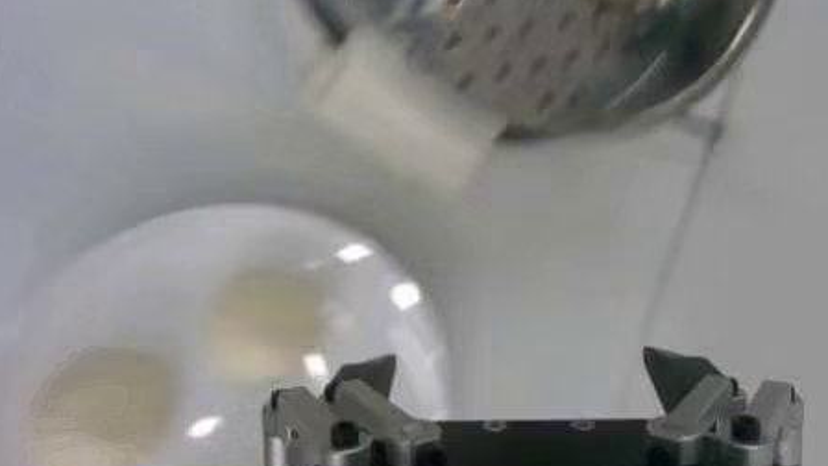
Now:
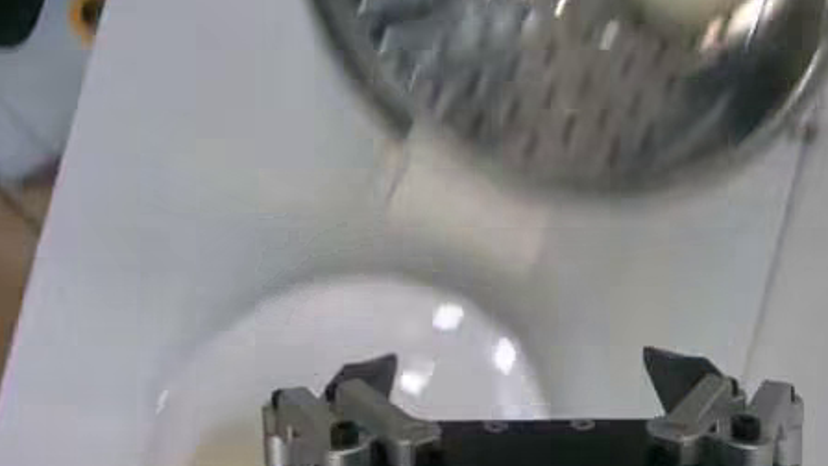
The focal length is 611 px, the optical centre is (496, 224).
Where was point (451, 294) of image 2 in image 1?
[358, 234]
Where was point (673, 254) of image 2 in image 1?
[581, 227]
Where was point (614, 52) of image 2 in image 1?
[555, 4]
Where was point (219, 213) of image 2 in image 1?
[114, 117]
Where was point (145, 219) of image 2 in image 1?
[23, 110]
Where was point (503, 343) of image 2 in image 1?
[408, 292]
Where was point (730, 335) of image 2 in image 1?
[625, 313]
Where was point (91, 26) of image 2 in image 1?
out of view
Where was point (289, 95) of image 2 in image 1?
[210, 3]
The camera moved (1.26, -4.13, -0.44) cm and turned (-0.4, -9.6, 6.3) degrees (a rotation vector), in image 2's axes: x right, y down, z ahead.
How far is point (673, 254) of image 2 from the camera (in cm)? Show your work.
Same point in image 1: (581, 227)
Lens distortion: small
Corrected for the turn = (581, 227) rotated by (0.4, 9.6, -6.3) degrees = (688, 207)
Parallax in y = 207 - 254 = -47 px
Pixels from centre = 207 - 224 = -17 px
Depth = (focal length * move down - pixels from centre * move ahead) / parallax = (611 * (-4.13) - (-17) * (-0.44)) / (-47) = (-2523.43 - 7.48) / (-47) = -2530.91 / (-47) = 53.8 cm
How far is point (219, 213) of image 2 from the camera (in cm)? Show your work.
Same point in image 1: (114, 117)
Lens distortion: small
Corrected for the turn = (114, 117) rotated by (0.4, 9.6, -6.3) degrees = (235, 156)
Parallax in y = 156 - 213 = -57 px
Pixels from centre = 156 - 224 = -68 px
Depth = (focal length * move down - pixels from centre * move ahead) / parallax = (611 * (-4.13) - (-68) * (-0.44)) / (-57) = (-2523.43 - 29.92) / (-57) = -2553.35 / (-57) = 44.8 cm
